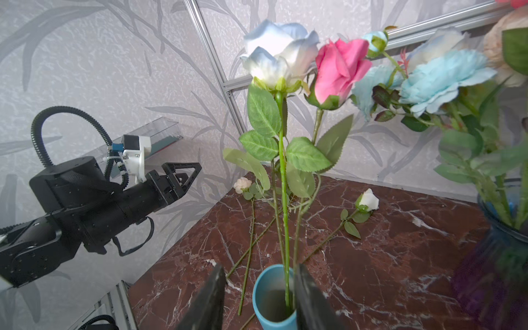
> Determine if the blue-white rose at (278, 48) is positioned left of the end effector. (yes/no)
no
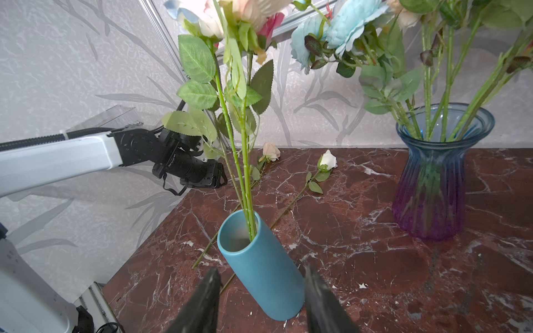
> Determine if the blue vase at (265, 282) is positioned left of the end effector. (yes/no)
no
